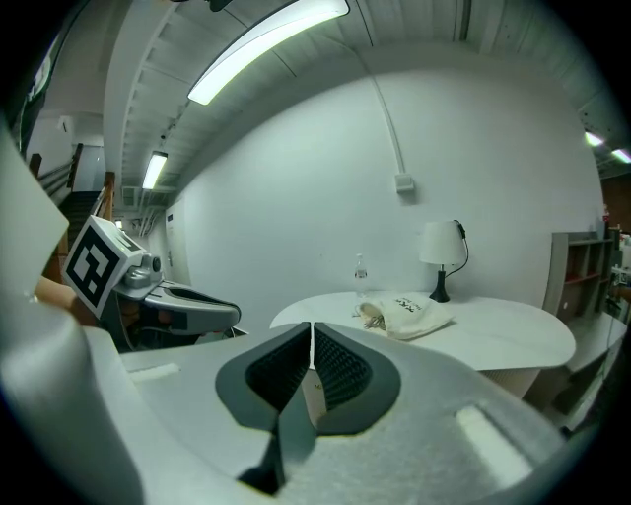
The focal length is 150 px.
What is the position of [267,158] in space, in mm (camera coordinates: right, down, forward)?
(-373, -732, 1057)

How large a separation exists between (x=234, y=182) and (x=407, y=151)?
143.4 cm

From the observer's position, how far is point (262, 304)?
1250 millimetres

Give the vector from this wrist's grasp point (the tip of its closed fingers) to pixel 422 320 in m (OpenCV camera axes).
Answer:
(0.367, 0.182, 0.298)

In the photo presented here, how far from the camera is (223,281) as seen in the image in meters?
1.525

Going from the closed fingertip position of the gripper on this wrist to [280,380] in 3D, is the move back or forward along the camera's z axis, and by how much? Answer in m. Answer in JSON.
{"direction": "back", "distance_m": 0.040}

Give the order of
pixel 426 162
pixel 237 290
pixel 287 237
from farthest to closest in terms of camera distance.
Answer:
pixel 237 290
pixel 287 237
pixel 426 162

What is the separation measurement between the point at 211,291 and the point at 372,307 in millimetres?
2018

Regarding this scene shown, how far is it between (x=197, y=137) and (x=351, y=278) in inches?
98.80

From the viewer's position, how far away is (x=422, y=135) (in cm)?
57.8

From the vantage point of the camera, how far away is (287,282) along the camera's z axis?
1089 millimetres

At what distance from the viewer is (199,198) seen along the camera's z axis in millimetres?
1666

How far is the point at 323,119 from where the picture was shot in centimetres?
81.7

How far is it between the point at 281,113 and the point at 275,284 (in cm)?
140.8

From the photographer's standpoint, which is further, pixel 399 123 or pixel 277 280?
pixel 277 280

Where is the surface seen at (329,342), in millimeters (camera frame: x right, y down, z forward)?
(9, 55, 79)

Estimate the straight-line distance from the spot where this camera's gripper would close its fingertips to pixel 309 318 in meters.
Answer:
0.553

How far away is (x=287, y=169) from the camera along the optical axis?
98.6 centimetres

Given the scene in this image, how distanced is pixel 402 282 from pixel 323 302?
0.442 metres

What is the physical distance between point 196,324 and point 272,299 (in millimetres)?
1144

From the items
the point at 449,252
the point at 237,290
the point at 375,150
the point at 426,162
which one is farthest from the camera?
the point at 237,290

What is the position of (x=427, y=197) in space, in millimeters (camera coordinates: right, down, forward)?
(573, -263, 627)

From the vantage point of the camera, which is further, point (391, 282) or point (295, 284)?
point (295, 284)

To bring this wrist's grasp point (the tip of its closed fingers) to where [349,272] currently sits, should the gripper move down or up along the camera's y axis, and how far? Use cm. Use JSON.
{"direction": "down", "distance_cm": 8.5}

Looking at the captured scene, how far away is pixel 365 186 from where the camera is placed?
2.524 ft

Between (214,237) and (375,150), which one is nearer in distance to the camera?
(375,150)

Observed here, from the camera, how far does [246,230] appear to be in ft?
4.063
